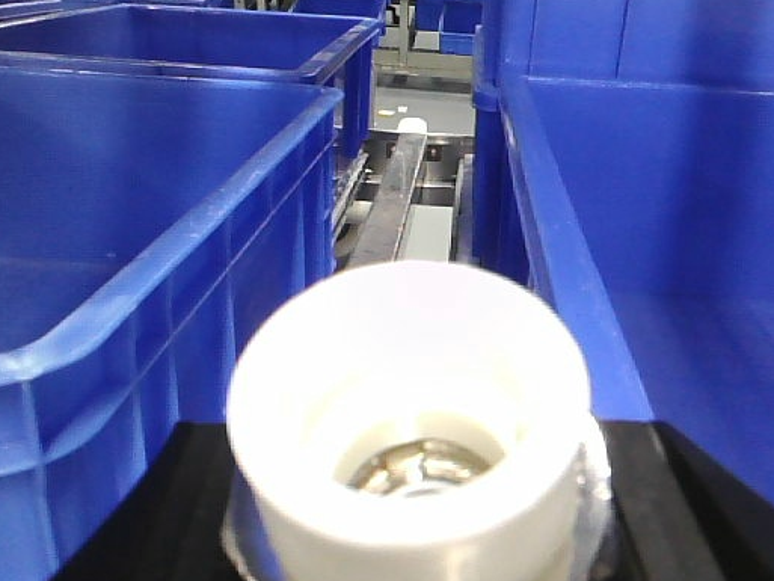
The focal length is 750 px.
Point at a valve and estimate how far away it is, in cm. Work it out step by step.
Pixel: (412, 430)
Edges: (234, 459), (607, 459)
Span in the image = 607 − 234 = 373 px
True span ≈ 4.8 cm
Depth = focal length × true span ÷ span in the image = 750 × 4.8 ÷ 373 = 9.7 cm
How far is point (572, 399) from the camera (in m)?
0.09
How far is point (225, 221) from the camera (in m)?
0.31
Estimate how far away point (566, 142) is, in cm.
55.2
